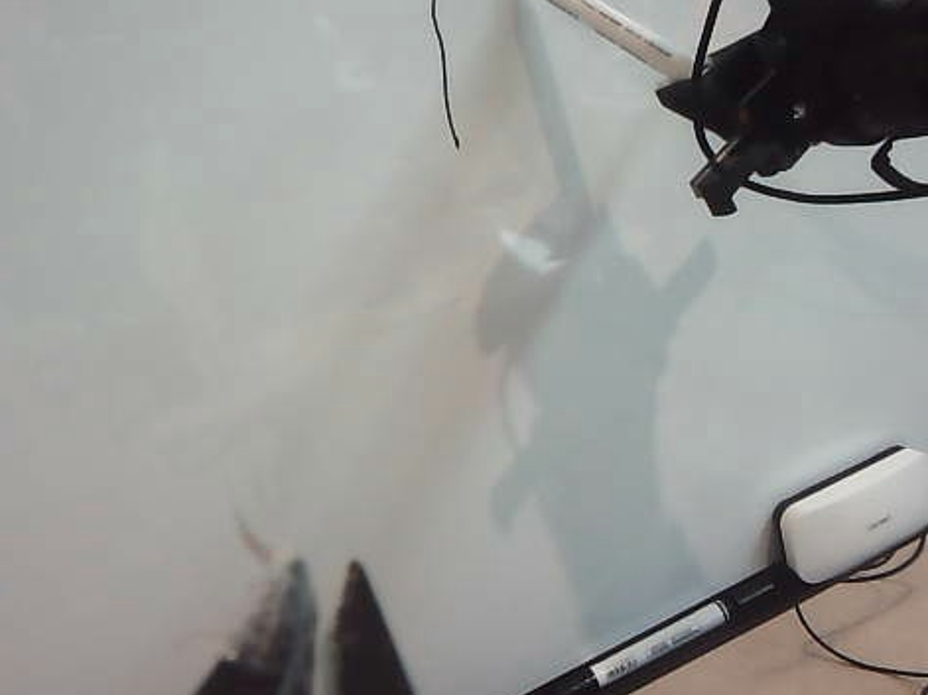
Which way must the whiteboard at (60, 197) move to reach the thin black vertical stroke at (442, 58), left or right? Right
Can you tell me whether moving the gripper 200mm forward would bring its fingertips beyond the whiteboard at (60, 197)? Nope
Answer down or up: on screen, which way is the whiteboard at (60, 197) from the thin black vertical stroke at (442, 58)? Down
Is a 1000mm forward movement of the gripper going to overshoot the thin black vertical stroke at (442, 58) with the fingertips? Yep
